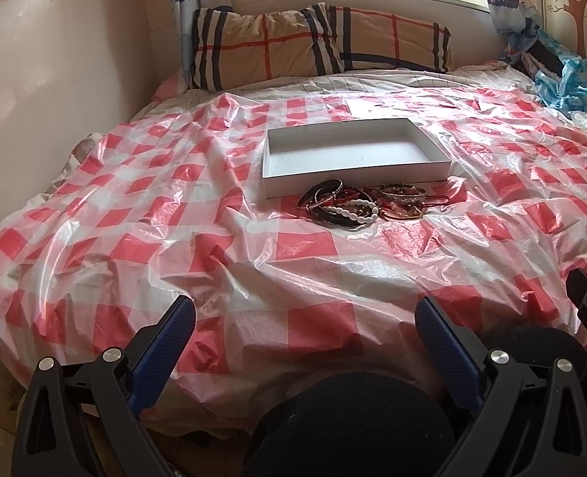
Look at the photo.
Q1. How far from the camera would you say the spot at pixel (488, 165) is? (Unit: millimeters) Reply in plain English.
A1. It's about 361 millimetres away.

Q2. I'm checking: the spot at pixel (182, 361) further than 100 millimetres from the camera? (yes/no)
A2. Yes.

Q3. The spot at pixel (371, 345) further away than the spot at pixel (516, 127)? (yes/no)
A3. No.

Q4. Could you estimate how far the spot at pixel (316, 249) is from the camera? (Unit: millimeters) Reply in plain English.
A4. 260 millimetres, roughly.

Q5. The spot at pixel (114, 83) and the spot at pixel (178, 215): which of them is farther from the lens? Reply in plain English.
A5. Farther: the spot at pixel (114, 83)

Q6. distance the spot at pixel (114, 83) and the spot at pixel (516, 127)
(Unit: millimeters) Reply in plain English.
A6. They're about 1398 millimetres apart.

